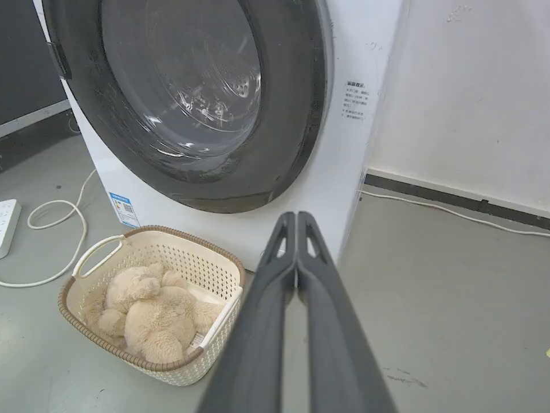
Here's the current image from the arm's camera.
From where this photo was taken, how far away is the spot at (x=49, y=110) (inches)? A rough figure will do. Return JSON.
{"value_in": 44}
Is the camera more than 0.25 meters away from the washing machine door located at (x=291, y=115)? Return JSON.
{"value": true}
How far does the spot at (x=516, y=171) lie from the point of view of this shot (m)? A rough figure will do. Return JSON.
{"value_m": 0.78}
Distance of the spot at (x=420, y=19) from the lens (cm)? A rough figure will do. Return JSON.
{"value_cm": 68}
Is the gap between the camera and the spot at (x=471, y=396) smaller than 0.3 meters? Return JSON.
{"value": false}
